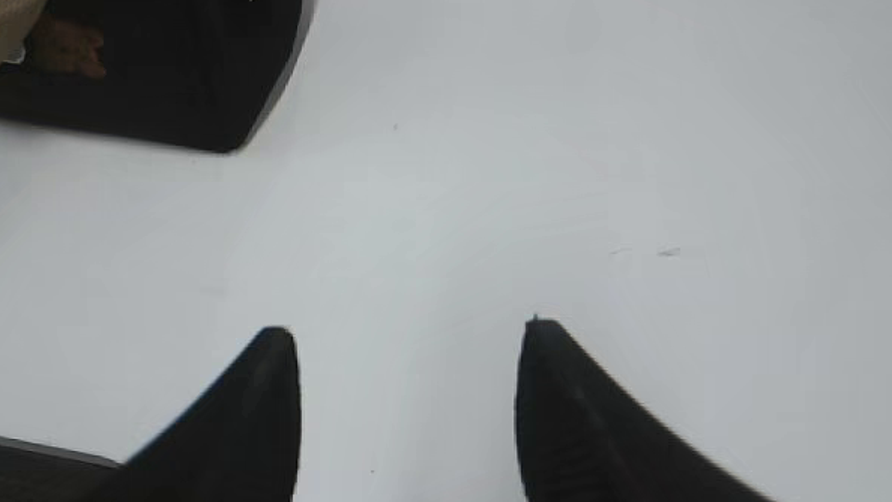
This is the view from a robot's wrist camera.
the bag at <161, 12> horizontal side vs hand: left
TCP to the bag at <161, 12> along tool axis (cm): 27.1
